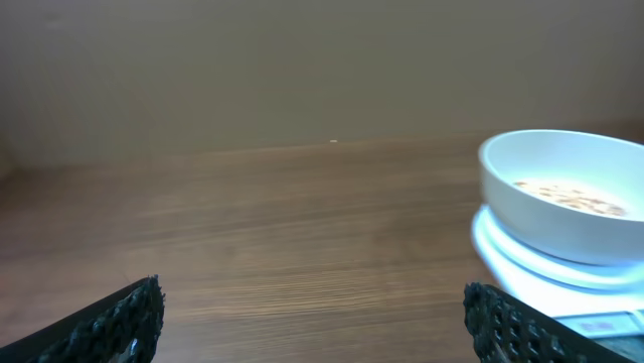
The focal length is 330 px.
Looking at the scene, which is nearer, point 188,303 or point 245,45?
point 188,303

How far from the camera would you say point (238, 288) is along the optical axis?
1.056ft

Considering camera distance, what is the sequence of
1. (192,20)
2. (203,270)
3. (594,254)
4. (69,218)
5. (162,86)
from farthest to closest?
(162,86) > (192,20) > (69,218) > (203,270) > (594,254)

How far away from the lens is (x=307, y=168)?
535 mm

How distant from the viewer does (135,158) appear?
60.8 cm

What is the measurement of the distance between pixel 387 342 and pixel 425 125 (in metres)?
0.45

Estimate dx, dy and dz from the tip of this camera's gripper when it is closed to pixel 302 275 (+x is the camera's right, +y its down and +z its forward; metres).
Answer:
(-0.020, 0.061, 0.238)

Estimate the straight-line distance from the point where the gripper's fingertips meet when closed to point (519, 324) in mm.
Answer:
51

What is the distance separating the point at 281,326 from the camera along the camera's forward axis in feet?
0.93

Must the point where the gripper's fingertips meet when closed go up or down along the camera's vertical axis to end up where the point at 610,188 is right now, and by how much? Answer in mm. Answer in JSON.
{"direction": "up", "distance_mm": 28}

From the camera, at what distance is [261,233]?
396mm

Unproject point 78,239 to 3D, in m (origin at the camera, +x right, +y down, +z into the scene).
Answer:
(-0.305, 0.071, 0.403)

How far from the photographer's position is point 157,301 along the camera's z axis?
93 millimetres

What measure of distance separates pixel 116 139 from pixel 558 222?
0.66 meters

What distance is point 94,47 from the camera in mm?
514

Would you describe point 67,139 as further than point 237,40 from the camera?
Yes

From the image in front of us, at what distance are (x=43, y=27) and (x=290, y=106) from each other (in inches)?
15.44

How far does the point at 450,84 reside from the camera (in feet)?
1.92

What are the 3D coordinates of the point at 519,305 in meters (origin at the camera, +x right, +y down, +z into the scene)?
(0.049, 0.030, 0.080)

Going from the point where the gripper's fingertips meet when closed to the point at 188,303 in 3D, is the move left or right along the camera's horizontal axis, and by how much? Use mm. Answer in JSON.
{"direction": "left", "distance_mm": 127}

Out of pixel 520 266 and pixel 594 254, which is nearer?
pixel 594 254

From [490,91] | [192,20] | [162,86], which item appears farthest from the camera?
[490,91]

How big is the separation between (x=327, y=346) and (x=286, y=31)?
45.8 cm

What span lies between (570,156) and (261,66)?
45.1cm

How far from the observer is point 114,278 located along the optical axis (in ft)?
1.12

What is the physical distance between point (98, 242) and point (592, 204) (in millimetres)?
546

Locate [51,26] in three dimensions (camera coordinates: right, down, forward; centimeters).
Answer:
(-41.5, -23.8, 49.4)
